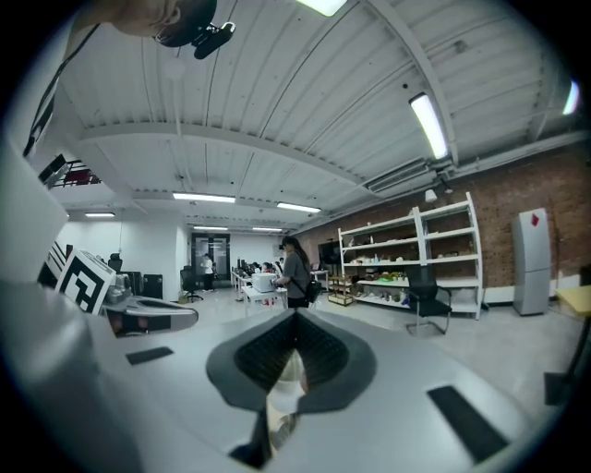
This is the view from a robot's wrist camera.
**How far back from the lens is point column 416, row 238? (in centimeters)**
207.2 centimeters.

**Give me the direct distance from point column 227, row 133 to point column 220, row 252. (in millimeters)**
4772 millimeters.

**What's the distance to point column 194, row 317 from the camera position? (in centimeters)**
16.6 centimeters.

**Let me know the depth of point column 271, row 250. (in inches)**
228.9 inches.

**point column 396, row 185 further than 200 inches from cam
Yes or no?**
No.

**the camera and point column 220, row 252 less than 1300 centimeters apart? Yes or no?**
Yes.

